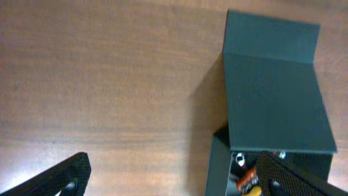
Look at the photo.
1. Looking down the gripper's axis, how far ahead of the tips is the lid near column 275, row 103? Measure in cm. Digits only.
21.7
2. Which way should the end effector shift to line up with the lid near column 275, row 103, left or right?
right
